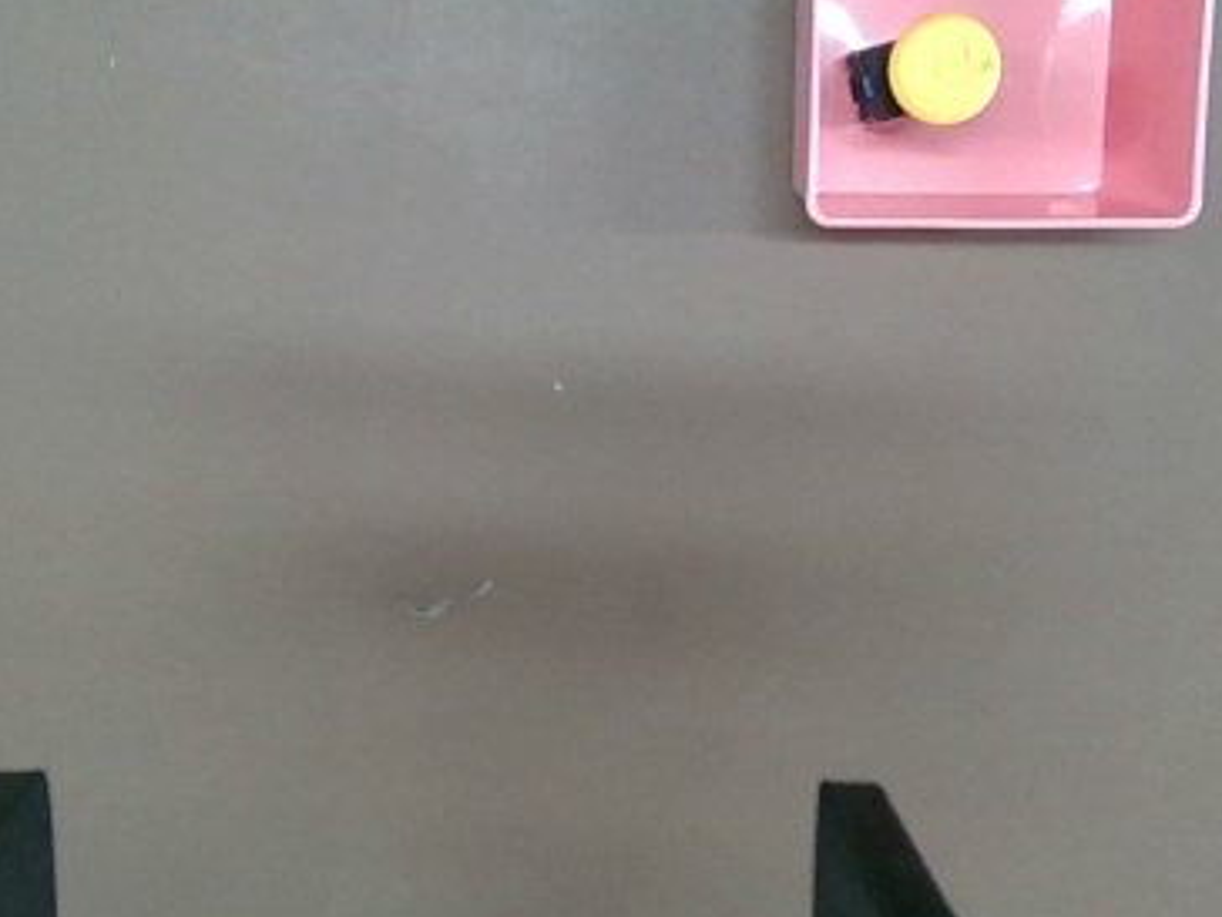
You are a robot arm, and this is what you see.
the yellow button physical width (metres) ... 0.038
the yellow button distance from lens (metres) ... 0.452
